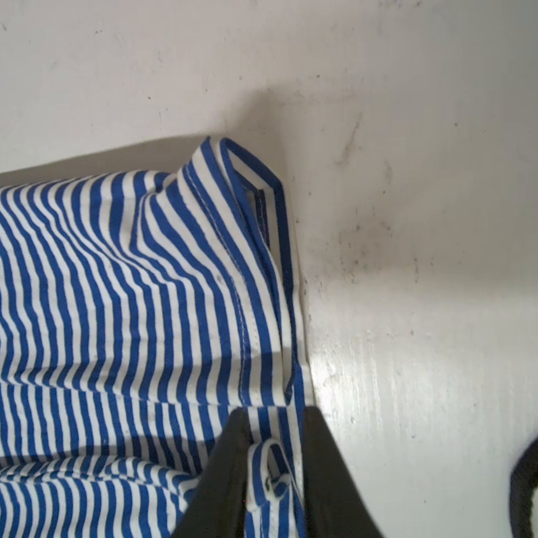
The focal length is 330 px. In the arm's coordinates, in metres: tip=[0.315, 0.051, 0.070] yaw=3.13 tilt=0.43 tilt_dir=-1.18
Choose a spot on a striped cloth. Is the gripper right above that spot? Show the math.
Striped cloth: pixel (32, 339)
Spot straight below the gripper: (288, 350)
Error right in the picture ≈ -0.139 m
Error up in the picture ≈ -0.007 m (measured in the arm's xy plane; from this camera angle, the point appears above the landing spot)
Picture right, in the arm's axes = (cos(yaw), sin(yaw)) = (cos(3.13), sin(3.13)) = (-1.000, 0.012)
Picture up, in the arm's axes = (-sin(yaw), cos(yaw)) = (-0.012, -1.000)
Move = error right × picture right + error up × picture up = -0.139 × (-1.000, 0.012) + (-0.007) × (-0.012, -1.000) = (0.139, 0.005) m
New position = tip + move = (0.315, 0.051) + (0.139, 0.005) = (0.454, 0.056) m
Length of the move = √(0.139² + 0.005²) = 0.139 m
Lined up (within 0.02 m)? 0.139 ≥ 0.02, so no
